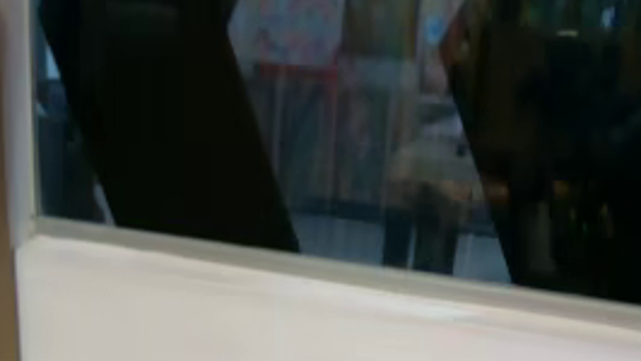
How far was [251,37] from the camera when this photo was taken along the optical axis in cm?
76.9

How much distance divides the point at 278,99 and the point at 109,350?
32.1 cm

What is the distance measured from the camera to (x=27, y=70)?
81.6 centimetres

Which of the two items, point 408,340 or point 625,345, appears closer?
point 625,345

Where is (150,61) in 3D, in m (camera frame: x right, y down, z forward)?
(-0.169, -0.117, 0.802)

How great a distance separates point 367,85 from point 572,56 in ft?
0.603

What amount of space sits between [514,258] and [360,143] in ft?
0.595

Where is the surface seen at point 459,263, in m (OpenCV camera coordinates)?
(0.132, 0.080, 0.741)

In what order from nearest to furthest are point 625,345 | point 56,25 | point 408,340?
point 625,345
point 408,340
point 56,25

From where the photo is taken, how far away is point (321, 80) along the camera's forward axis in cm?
75.4

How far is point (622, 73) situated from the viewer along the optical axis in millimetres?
676

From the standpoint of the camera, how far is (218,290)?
2.554 ft

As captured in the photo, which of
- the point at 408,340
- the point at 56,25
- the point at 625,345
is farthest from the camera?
the point at 56,25

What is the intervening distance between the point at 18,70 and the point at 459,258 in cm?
47.7

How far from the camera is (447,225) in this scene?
0.738m

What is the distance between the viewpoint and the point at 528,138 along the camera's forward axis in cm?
70.6

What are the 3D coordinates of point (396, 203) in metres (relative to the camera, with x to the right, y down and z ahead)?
(0.073, 0.023, 0.750)

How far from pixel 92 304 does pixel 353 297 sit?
28.3cm

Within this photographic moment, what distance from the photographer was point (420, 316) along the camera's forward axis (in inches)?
28.50

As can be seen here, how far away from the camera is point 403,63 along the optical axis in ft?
2.395

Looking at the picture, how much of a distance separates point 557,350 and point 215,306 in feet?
1.095

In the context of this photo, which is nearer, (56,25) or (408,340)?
(408,340)
